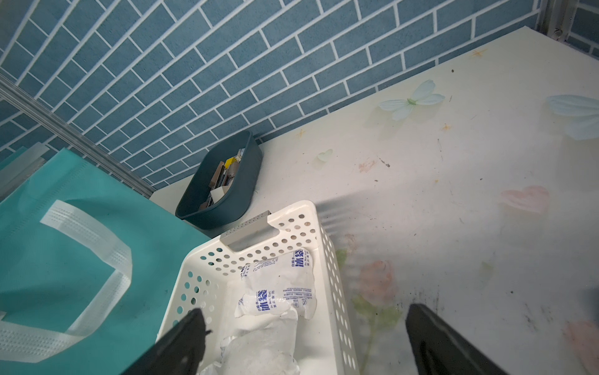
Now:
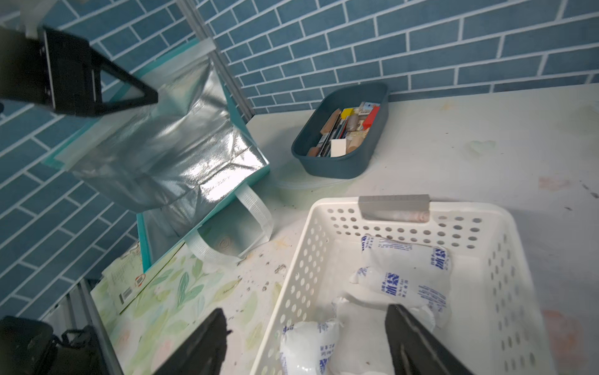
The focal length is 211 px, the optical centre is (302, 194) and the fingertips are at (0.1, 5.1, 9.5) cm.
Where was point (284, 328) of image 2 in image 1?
out of view
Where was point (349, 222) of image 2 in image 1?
[225, 260]
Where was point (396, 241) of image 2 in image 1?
[268, 259]
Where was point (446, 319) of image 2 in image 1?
[313, 308]
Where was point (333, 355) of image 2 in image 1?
out of view
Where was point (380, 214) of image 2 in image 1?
[245, 242]
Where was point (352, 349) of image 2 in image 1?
out of view
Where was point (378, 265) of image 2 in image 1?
[250, 288]
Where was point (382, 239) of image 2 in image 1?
[257, 263]
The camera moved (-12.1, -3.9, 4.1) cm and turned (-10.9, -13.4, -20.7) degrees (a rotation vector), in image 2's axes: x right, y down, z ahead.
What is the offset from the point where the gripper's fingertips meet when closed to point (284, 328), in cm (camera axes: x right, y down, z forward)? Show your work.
In image 1: out of view, so can't triangulate
Depth by eye ≈ 23.2 cm
Right of the camera ≈ -1.9 cm
Down from the camera ≈ 13.8 cm
From the fingertips = (right, down, depth) − fingertips = (-1.9, 13.8, 23.2) − (0.1, 5.1, 9.5) = (-2.0, 8.7, 13.7) cm
Would closing now pinch that exact spot? no
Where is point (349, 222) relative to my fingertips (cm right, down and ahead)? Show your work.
In image 1: (225, 260)
Lens distortion: small
With the camera's turn undone = (225, 260) rotated by (10.9, 13.4, 20.7) degrees = (268, 196)
Shift in x = 268 − 349 = -81 px
Pixels from centre = 268 − 302 = -34 px
Depth = (focal length × move right − pixels from centre × move ahead) ÷ shift = (211 × (-12.1) − (-34) × 4.1) ÷ (-81) = (-2553.1 − (-139.4)) ÷ (-81) = -2413.7 ÷ (-81) = 29.8 cm
Right of the camera ≈ 6.6 cm
Down from the camera ≈ 3.7 cm
From the fingertips = (right, down, depth) − fingertips = (6.6, 3.7, 29.8) − (0.1, 5.1, 9.5) = (6.5, -1.4, 20.3) cm
Would closing now pinch that exact spot? no
